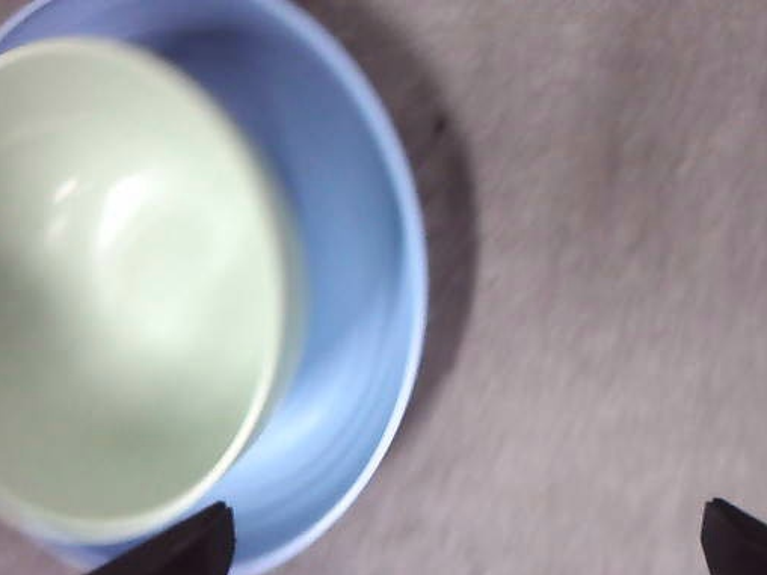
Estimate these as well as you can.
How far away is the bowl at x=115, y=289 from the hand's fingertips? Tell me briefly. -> approx 19.3 centimeters
